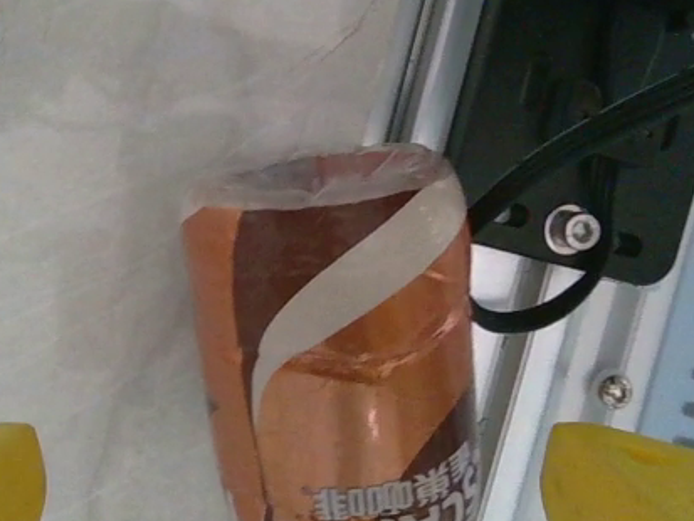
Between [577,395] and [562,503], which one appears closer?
[562,503]

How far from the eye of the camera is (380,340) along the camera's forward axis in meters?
0.119

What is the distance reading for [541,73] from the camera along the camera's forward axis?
0.569 feet

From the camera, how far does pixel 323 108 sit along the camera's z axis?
0.552 feet

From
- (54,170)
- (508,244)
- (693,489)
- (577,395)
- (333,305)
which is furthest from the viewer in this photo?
(577,395)

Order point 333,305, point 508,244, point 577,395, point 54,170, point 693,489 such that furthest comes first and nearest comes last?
point 577,395 > point 508,244 > point 54,170 > point 333,305 > point 693,489

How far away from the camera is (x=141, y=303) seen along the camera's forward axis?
0.539 feet

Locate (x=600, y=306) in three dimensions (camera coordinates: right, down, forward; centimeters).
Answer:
(7.2, 1.3, 19.7)

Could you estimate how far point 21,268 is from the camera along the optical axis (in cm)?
15.5

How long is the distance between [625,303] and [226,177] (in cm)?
12.1

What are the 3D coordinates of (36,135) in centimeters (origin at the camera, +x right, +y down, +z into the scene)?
(-7.5, -3.0, 15.1)

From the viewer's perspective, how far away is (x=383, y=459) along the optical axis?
12.5 cm

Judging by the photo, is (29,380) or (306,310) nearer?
(306,310)

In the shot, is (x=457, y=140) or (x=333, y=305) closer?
(x=333, y=305)

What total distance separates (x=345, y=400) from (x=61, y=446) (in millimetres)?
87

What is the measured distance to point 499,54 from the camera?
0.170 metres

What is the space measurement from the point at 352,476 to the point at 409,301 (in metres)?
0.035

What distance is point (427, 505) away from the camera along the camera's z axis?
13.0 cm

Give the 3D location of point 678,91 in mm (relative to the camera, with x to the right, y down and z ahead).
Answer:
(59, -30, 121)

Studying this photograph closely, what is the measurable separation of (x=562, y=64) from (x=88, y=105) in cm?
12.2

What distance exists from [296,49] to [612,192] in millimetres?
92

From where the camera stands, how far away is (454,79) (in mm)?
176
